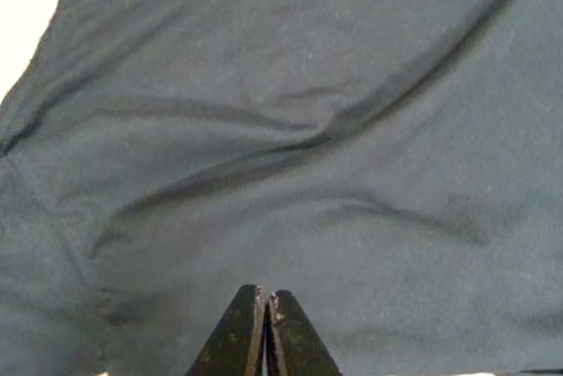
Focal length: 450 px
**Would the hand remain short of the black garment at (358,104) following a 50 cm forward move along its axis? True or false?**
False.

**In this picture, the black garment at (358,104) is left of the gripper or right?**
right

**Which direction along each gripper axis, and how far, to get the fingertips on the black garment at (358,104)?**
Right: 6.0 cm, down: 3.6 cm, forward: 21.7 cm.

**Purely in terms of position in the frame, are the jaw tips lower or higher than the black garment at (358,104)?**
Lower.

